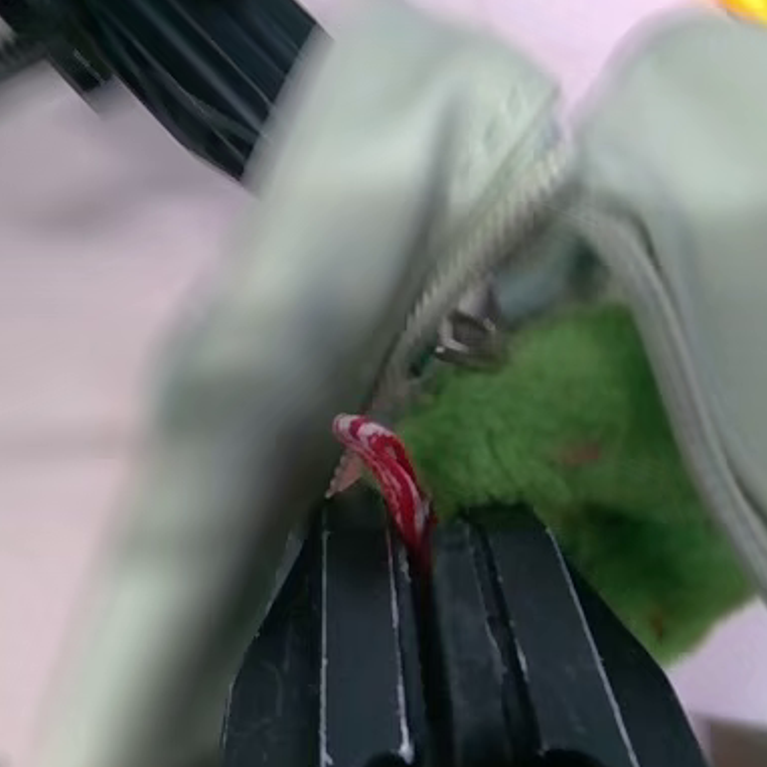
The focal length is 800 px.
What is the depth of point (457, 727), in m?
0.062
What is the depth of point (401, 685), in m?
0.063
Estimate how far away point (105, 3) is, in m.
0.144
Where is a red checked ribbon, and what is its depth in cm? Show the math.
Location: (373, 441)
Opposite edges: (354, 415), (430, 536)
Size in pixels = √((430 − 354)² + (536 − 415)²) = 143 px
Real size ≈ 1.6 cm
Depth = focal length × real size / size in pixels = 800 × 1.6 / 143 = 9.0 cm
